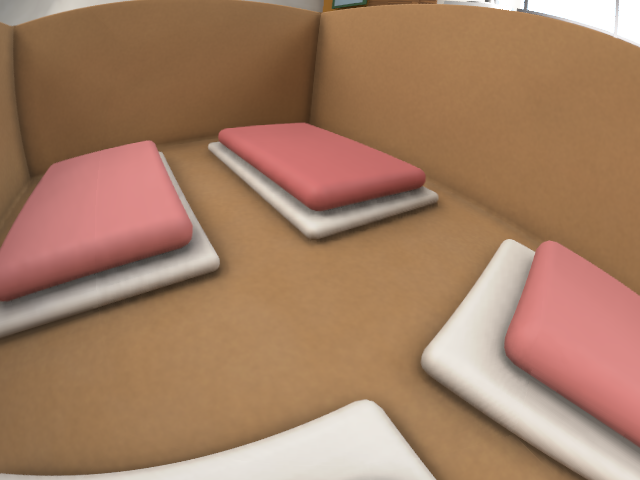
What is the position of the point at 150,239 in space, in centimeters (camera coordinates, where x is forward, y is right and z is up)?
(16.1, -10.8, 0.0)

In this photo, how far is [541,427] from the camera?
0.087 metres

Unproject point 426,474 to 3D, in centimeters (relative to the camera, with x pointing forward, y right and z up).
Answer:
(7.7, 4.0, -8.7)

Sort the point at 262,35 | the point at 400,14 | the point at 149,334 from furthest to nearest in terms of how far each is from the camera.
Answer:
1. the point at 262,35
2. the point at 400,14
3. the point at 149,334

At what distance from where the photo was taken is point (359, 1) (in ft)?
7.959

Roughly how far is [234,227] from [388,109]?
32.6 cm

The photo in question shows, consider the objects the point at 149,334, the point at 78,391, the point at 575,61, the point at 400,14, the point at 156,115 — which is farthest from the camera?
the point at 156,115

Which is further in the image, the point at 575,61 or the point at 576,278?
the point at 575,61

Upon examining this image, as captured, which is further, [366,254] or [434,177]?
[434,177]

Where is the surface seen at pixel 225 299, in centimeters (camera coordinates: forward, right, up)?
(17.0, -5.9, -3.7)

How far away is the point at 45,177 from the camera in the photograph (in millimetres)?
218

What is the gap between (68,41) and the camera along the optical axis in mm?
240

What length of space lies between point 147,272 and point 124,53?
40.6 centimetres

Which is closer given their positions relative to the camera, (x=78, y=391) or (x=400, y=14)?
(x=78, y=391)

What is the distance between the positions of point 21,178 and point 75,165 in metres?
0.171

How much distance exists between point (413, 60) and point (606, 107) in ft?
0.904

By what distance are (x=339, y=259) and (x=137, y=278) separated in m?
0.144

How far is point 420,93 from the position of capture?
0.364m

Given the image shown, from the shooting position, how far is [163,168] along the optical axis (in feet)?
0.828

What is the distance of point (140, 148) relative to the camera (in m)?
0.300

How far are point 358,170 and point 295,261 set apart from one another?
0.401 feet

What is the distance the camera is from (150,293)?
163mm

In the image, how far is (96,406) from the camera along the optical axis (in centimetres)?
9.3
